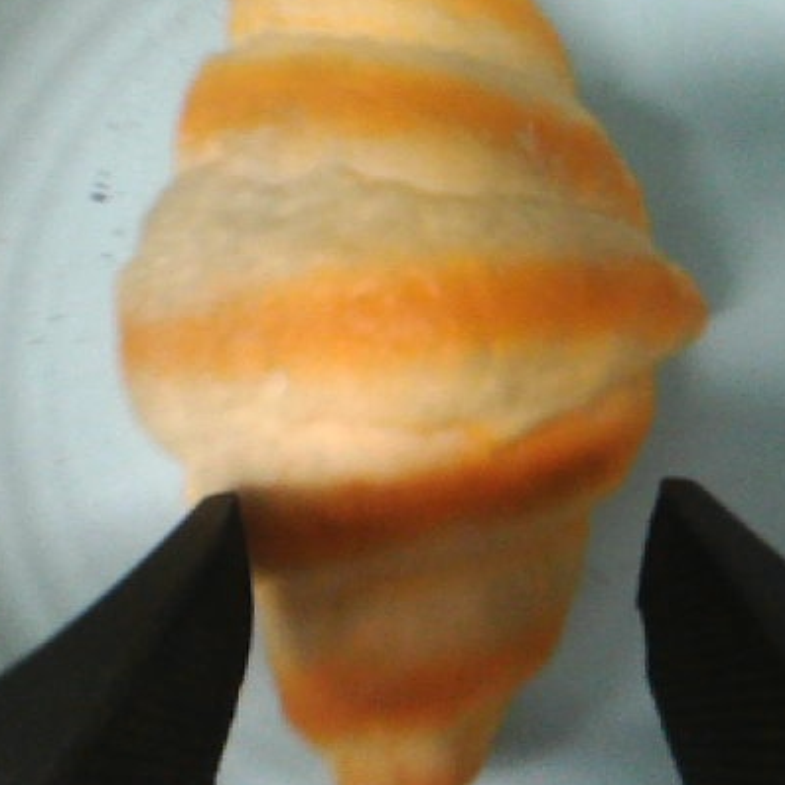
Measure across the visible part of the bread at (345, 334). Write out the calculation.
Physical size ≈ 7.9 cm
Opposite edges: (148, 433), (639, 189)
Size in pixels = √((639 − 148)² + (433 − 189)²) = 548 px
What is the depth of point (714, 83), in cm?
18.3
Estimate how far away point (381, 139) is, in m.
0.130
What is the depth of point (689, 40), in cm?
18.5
